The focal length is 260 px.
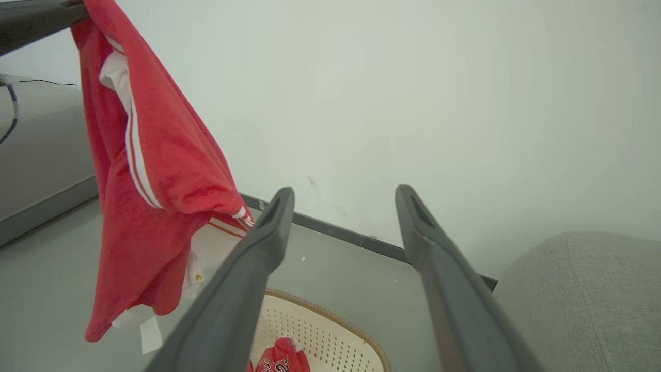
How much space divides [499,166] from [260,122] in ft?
1.755

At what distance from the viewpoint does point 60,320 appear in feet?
1.706

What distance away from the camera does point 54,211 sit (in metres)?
0.782

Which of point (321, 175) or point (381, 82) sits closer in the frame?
point (381, 82)

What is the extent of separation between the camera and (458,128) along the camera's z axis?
446mm

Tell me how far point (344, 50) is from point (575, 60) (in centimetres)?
34.5

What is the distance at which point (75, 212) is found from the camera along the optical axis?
0.827m

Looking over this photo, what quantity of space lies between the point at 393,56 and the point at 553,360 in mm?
450

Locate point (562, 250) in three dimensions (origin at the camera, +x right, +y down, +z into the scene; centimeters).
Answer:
(29.0, 8.6, 31.3)

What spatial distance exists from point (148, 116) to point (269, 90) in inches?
17.29

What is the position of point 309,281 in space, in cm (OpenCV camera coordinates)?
(-5.8, 24.3, 63.0)

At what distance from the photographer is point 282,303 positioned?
1.457 ft

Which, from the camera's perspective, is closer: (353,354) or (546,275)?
(546,275)

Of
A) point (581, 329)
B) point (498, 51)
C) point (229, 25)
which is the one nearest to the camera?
point (581, 329)

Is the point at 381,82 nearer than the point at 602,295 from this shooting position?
No

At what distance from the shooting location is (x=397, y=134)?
1.647ft

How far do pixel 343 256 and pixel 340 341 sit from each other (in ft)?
0.946

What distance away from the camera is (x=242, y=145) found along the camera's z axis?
0.726 m

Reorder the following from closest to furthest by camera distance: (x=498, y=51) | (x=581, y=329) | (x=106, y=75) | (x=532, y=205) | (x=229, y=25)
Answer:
(x=106, y=75) → (x=581, y=329) → (x=498, y=51) → (x=532, y=205) → (x=229, y=25)

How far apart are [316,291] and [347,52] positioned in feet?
1.712

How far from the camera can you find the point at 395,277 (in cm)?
64.4

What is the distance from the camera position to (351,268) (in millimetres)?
665

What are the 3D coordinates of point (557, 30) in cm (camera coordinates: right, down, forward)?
(29.7, -20.2, 32.2)
